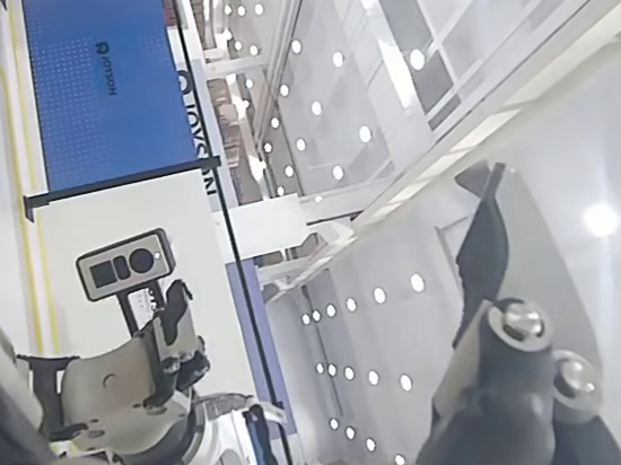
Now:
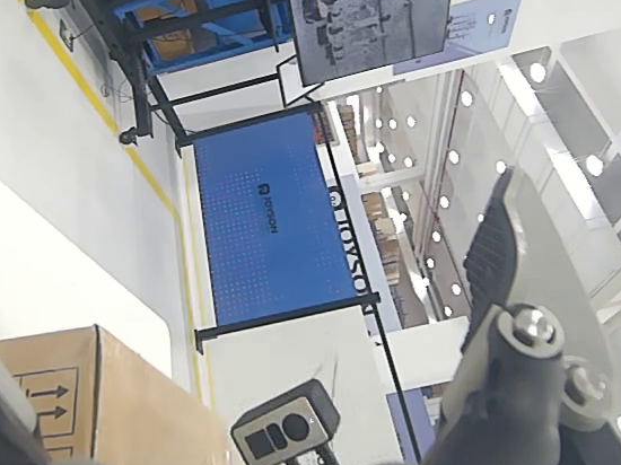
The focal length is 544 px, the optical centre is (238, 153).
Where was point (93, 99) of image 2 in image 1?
out of view
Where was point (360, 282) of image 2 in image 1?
[202, 145]
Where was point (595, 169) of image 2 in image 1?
[417, 63]
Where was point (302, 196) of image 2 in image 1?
[144, 58]
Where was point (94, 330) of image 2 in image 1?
out of view
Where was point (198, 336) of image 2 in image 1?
[27, 203]
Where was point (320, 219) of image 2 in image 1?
[162, 82]
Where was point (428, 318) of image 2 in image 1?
[262, 196]
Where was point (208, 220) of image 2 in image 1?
[35, 79]
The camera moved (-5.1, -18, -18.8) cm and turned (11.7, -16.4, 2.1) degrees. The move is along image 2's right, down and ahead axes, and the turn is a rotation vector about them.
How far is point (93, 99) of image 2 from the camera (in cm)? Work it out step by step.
Same point in image 1: out of view, so can't triangulate
Estimated depth ≈ 261.6 cm
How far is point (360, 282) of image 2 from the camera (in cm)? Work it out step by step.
Same point in image 1: (202, 145)
Lens distortion: small
Without the rotation = (202, 145) rotated by (-11.7, 16.4, -2.1) degrees = (363, 258)
Shift in y = 258 − 282 = -24 px
Pixels from centre = 258 − 153 = 105 px
Depth = (focal length × move down − pixels from centre × move ahead) ÷ shift = (544 × (-18) − 105 × (-18.8)) ÷ (-24) = (-9792 − (-1974)) ÷ (-24) = -7818 ÷ (-24) = 325.8 cm
